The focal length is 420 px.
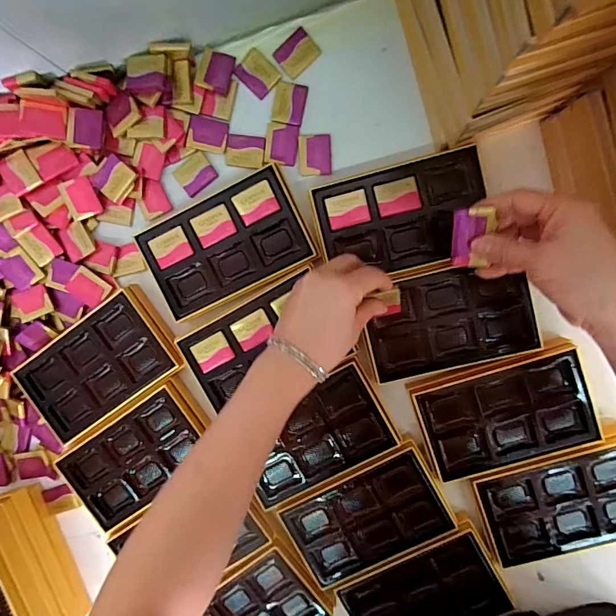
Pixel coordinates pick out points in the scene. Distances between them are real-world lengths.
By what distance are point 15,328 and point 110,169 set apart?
214mm

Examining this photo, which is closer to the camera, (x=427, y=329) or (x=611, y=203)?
(x=611, y=203)

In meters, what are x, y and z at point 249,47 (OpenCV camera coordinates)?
(-0.060, -0.264, 0.421)

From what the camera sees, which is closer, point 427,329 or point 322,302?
point 322,302

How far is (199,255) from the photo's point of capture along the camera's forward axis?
1.388ft

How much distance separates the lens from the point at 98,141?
1.400 feet

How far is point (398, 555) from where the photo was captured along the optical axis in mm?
442

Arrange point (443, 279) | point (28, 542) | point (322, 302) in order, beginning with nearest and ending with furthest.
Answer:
1. point (322, 302)
2. point (443, 279)
3. point (28, 542)

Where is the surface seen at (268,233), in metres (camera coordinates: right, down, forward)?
(-0.040, -0.075, 0.419)

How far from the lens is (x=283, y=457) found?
0.45m

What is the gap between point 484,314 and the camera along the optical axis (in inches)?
16.05

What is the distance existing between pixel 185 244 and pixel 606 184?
37.5 centimetres

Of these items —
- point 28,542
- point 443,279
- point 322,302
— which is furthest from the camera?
point 28,542

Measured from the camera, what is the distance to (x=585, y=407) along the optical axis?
0.41m

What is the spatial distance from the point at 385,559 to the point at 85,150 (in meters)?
0.53

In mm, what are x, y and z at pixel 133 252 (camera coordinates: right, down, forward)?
(-189, -60, 451)

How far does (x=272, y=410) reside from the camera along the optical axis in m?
0.32

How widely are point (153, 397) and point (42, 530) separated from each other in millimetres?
216

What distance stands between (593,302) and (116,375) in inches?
17.29

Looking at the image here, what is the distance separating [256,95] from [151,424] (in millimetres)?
366

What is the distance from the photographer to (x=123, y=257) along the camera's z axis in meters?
0.45

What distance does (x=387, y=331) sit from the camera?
0.42 metres

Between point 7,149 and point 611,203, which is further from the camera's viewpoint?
point 7,149
